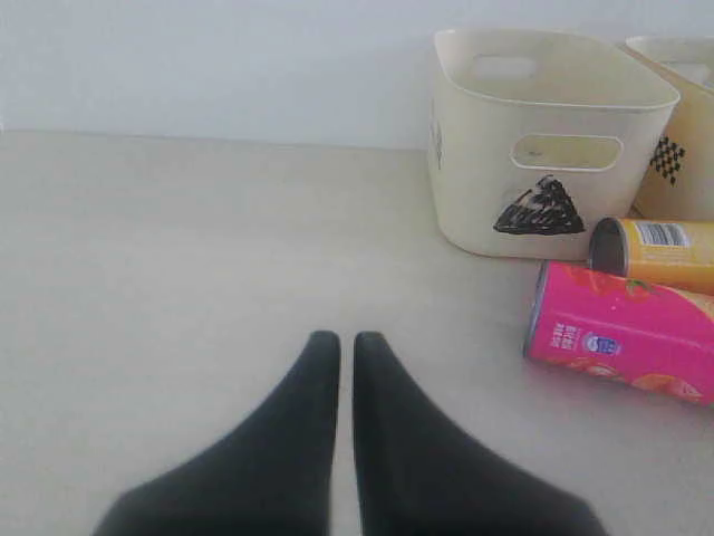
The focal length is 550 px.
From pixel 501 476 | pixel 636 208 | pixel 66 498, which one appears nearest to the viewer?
pixel 501 476

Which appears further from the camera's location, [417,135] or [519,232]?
[417,135]

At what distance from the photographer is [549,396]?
354 millimetres

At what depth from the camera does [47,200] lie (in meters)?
0.532

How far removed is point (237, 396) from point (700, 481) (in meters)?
0.270

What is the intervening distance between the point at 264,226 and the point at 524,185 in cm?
23.3

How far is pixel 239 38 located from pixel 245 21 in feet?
0.064

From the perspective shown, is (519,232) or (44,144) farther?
(44,144)

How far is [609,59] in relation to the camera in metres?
0.553

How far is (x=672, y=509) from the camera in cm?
29.4

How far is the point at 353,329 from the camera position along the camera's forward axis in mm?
398

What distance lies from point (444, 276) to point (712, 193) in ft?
0.739

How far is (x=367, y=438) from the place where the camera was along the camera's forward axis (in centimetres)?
8.3

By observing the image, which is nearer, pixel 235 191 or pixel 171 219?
pixel 171 219

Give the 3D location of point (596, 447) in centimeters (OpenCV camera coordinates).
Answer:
(14.1, 11.9, 32.4)

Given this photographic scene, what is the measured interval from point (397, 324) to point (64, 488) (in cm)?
22.7

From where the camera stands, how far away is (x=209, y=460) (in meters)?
0.066

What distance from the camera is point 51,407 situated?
33.1cm

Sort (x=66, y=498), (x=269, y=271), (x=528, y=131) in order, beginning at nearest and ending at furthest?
(x=66, y=498), (x=528, y=131), (x=269, y=271)

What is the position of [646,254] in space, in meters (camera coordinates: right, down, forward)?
(0.200, 0.008, 0.380)

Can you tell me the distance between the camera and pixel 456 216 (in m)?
0.478

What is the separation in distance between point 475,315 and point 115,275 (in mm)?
284

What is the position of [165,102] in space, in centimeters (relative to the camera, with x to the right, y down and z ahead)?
(-22.0, -16.4, 64.5)
